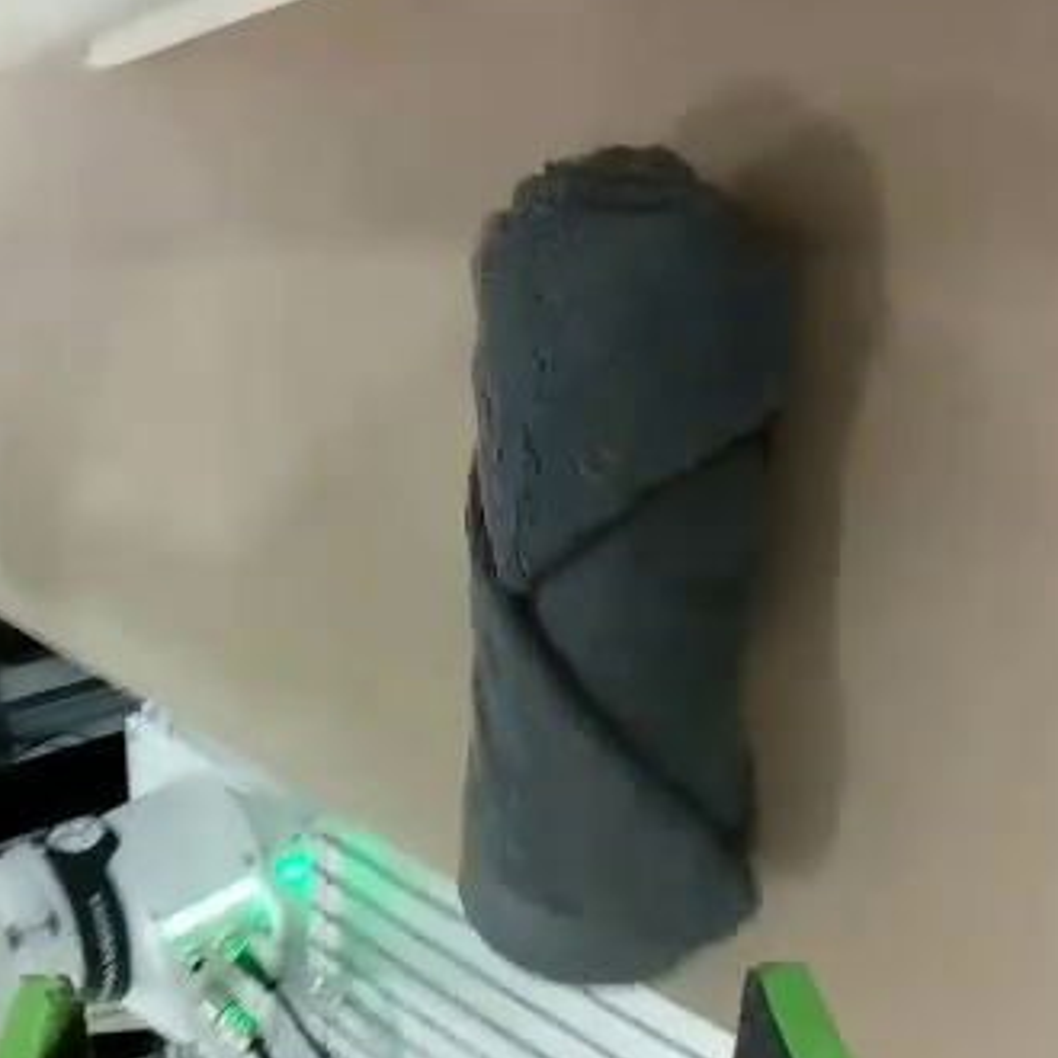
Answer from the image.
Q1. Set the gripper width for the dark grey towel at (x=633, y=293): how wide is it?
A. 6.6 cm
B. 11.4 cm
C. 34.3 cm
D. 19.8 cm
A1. A.

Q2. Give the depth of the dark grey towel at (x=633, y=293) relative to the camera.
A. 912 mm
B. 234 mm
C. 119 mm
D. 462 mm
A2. B.

